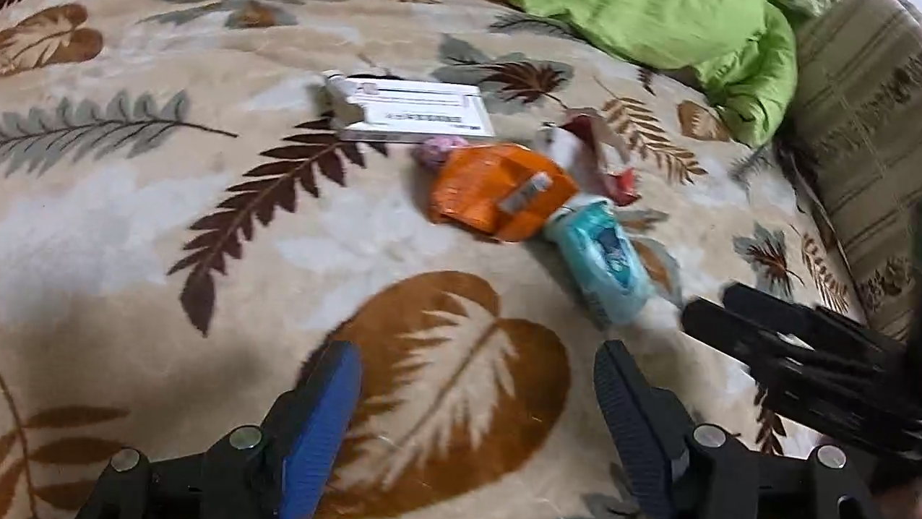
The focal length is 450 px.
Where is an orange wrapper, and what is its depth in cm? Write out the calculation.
Location: (497, 191)
Edges: (438, 169), (558, 209)
Apparent size = sqrt((558 - 438)**2 + (209 - 169)**2) = 126 px
Real size ~ 7.0 cm
Depth = focal length * real size / apparent size = 450 * 7.0 / 126 = 25.0 cm
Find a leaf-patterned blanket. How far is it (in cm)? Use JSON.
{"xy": [118, 213], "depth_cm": 16.7}
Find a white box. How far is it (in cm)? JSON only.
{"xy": [411, 109], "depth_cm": 28.9}
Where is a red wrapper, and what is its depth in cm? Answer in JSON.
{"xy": [598, 151], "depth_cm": 28.6}
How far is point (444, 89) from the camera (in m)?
0.32
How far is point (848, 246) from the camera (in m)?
0.57
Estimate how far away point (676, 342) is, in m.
0.29
